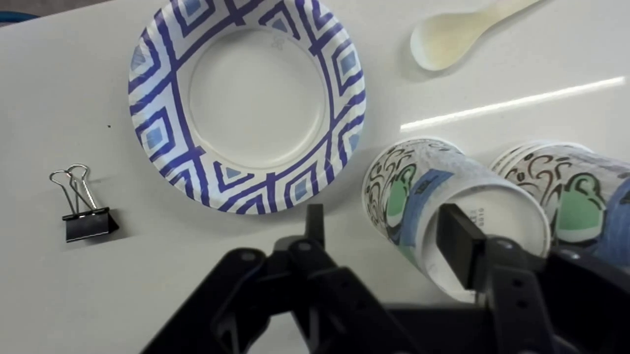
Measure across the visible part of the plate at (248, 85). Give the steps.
True size ≈ 14.9 cm
Edges: (130, 106), (365, 106)
Size in pixels = 365 − 130 = 235 px
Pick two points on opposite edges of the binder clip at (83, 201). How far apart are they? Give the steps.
True size ≈ 5.7 cm
Edges: (73, 164), (93, 236)
Size in pixels = √((93 − 73)² + (236 − 164)²) = 75 px
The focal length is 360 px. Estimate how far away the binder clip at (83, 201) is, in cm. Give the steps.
Distance from the camera = focal length × true size / size in pixels = 360 × 5.7 / 75 = 27.4 cm
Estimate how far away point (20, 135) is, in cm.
26.6
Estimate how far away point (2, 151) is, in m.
0.268
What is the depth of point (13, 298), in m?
0.290
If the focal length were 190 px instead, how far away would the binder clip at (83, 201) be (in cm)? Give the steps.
Distance from the camera = focal length × true size / size in pixels = 190 × 5.7 / 75 = 14.4 cm
